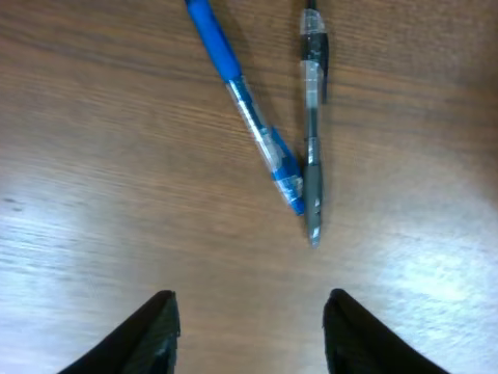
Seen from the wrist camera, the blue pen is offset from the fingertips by 0.015 m right.
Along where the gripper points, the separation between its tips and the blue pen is 0.111 m.
